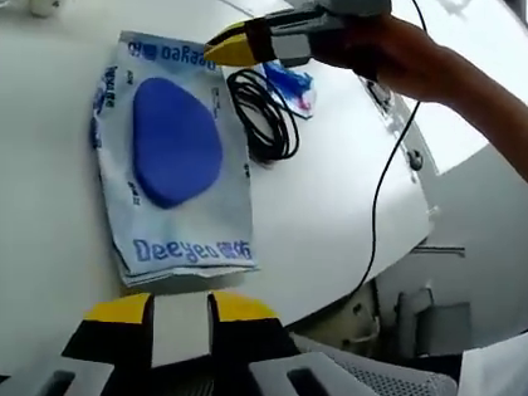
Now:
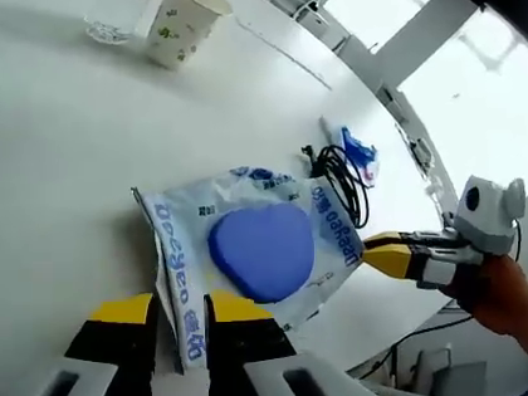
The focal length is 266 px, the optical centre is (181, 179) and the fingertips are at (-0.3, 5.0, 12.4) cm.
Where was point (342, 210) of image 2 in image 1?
[261, 141]
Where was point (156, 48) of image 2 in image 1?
[32, 1]
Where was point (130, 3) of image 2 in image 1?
out of view
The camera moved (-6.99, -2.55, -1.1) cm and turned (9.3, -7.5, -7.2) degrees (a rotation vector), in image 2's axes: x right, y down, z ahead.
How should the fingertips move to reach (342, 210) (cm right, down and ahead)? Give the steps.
Match in image 1: (261, 141)
Lens distortion: too large to triangulate
Depth ≈ 21.3 cm
Right of the camera ≈ 14.9 cm
Down from the camera ≈ 2.9 cm
Offset = (right, down, depth) - fingertips = (14.9, 2.9, 21.3) - (-0.3, 5.0, 12.4) = (15.2, -2.1, 8.9) cm
Would closing now pinch that exact spot? no
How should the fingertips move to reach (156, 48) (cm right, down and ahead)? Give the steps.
Match in image 1: (32, 1)
Lens distortion: too large to triangulate
Depth ≈ 23.0 cm
Right of the camera ≈ -2.4 cm
Down from the camera ≈ -12.4 cm
Offset = (right, down, depth) - fingertips = (-2.4, -12.4, 23.0) - (-0.3, 5.0, 12.4) = (-2.1, -17.4, 10.6) cm
Would closing now pinch that exact spot? no
